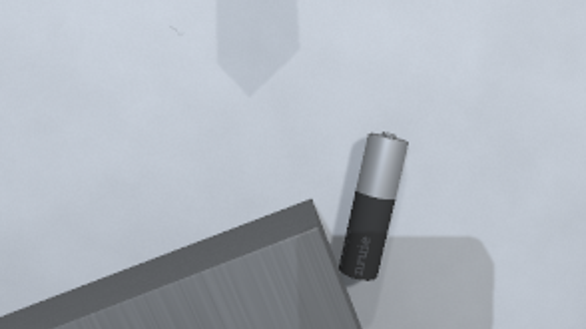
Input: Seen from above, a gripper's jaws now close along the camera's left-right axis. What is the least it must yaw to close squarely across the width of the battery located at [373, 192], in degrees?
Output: 14
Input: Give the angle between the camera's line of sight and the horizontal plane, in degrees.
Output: 80
